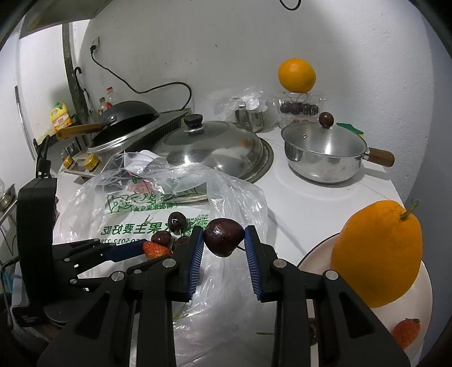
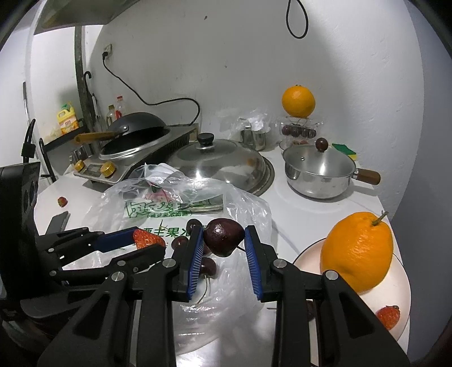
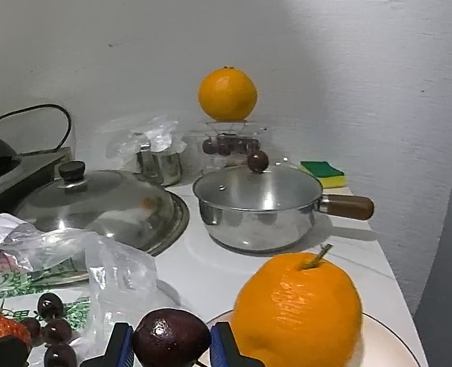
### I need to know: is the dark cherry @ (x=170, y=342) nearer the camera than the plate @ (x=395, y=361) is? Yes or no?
yes

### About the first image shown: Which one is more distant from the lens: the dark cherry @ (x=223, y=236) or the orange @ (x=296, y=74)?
the orange

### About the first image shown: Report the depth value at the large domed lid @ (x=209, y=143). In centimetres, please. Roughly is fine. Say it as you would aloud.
thirty-two centimetres

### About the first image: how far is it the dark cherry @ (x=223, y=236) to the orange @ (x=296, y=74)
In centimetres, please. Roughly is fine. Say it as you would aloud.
thirty-eight centimetres

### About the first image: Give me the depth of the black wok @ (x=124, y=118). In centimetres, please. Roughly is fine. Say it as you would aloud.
forty-eight centimetres

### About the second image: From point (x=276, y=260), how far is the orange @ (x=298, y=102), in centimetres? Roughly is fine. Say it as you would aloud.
forty-two centimetres

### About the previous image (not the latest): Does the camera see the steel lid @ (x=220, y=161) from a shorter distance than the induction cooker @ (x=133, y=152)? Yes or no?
yes

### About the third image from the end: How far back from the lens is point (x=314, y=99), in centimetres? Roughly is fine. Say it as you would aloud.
thirty-four centimetres

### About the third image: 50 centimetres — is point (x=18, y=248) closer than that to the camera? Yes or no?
yes

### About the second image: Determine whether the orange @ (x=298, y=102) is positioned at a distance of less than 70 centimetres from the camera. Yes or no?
yes

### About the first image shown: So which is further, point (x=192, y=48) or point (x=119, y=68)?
point (x=119, y=68)

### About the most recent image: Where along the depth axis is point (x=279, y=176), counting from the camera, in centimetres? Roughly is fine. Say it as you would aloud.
forty-four centimetres

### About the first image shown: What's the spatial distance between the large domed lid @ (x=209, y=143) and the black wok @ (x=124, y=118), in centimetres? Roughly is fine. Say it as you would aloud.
thirty-seven centimetres

